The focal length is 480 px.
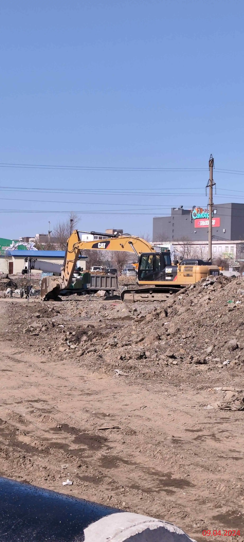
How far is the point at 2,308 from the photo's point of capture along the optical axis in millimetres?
23141

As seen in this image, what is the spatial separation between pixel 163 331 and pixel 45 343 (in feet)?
11.5

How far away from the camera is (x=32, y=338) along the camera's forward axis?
15109 millimetres

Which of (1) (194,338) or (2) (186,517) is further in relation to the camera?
(1) (194,338)

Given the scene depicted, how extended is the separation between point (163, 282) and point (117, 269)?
4290cm

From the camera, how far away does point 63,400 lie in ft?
27.1

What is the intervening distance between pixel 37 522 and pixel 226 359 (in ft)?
29.1

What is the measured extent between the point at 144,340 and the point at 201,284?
5.33 meters

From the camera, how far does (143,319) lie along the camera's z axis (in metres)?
16.1

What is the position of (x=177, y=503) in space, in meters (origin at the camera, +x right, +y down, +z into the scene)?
(0.51, 2.14, 4.38)

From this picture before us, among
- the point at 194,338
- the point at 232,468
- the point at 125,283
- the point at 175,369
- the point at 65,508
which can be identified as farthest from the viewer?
the point at 125,283

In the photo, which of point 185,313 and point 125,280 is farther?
point 125,280

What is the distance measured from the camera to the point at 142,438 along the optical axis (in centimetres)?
615

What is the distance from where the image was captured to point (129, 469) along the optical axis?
5207 millimetres

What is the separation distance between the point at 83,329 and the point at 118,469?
36.7 feet

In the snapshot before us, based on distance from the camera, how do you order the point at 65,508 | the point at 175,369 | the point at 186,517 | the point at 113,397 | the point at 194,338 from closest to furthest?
1. the point at 65,508
2. the point at 186,517
3. the point at 113,397
4. the point at 175,369
5. the point at 194,338

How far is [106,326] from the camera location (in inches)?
688

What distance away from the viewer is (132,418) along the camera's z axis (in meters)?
7.09

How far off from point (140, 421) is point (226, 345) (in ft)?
16.3

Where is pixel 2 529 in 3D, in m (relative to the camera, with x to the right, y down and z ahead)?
(-0.58, 1.25, 2.31)

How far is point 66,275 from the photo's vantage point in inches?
1045

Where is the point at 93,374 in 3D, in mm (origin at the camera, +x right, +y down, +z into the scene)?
(-622, 2245, 10273)
